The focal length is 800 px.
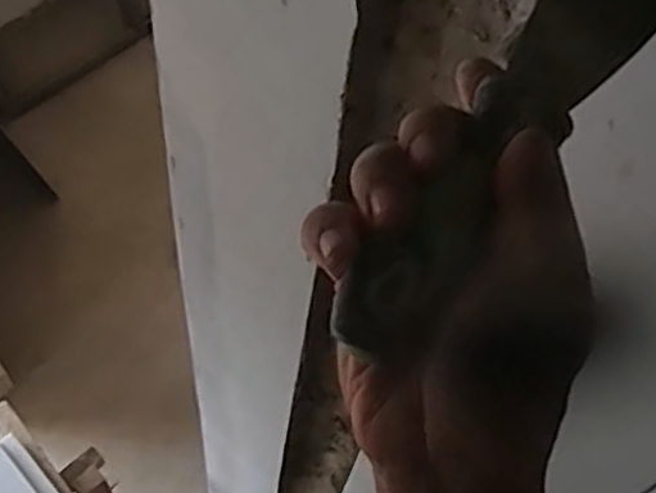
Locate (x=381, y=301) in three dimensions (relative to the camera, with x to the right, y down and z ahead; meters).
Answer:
(0.017, 0.017, 0.248)

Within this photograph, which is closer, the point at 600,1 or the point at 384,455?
the point at 384,455

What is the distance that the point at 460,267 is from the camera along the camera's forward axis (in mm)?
249

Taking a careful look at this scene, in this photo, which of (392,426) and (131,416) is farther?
(131,416)

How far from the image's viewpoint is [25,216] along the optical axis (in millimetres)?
2659

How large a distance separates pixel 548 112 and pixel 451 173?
42 mm

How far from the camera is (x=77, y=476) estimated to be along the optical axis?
1433mm

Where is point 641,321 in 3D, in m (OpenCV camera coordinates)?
(0.164, 0.040, 0.428)

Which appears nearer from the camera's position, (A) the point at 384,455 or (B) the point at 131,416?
(A) the point at 384,455

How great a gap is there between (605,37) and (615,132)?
0.112m

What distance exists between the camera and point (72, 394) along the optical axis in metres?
2.449

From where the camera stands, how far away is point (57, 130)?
2.715m

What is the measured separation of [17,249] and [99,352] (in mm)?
472

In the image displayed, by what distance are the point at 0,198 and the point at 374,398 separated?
104.95 inches

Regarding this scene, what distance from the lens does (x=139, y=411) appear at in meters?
2.431

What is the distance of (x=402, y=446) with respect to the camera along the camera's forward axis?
254 millimetres

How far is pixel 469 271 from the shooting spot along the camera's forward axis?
0.816ft

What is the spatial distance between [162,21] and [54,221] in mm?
2189

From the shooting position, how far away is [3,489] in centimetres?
133.3

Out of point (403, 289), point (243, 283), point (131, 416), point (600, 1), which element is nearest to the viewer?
point (403, 289)

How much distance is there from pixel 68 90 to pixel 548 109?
107.03 inches

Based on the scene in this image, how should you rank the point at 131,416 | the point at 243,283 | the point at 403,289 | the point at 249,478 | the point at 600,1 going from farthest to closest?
1. the point at 131,416
2. the point at 249,478
3. the point at 243,283
4. the point at 600,1
5. the point at 403,289

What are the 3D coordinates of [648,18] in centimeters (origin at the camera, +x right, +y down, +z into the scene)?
(11.2, -7.9, 29.1)
